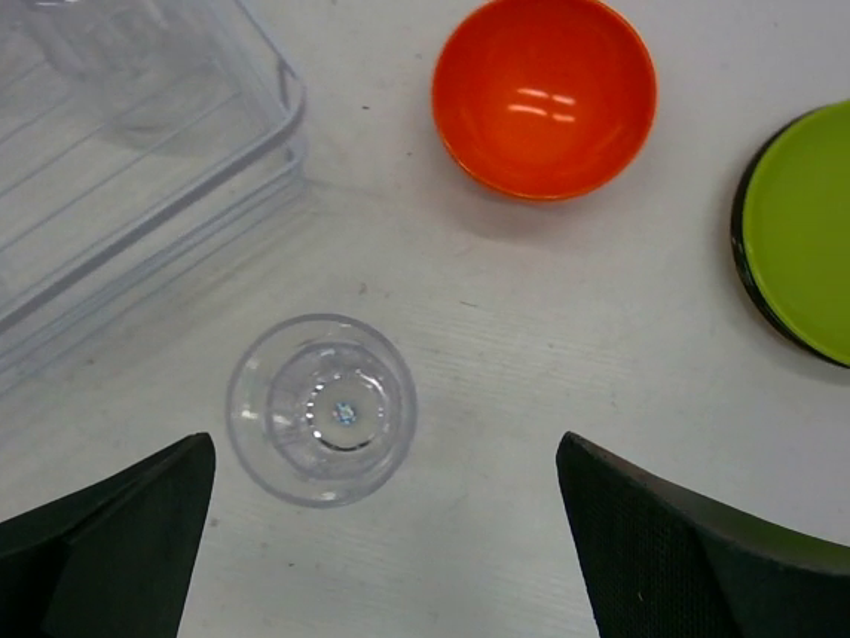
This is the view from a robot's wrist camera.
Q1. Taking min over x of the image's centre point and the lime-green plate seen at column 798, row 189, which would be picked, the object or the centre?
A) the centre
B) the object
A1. A

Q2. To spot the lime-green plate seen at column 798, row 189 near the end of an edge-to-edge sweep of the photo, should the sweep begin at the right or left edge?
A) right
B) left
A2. B

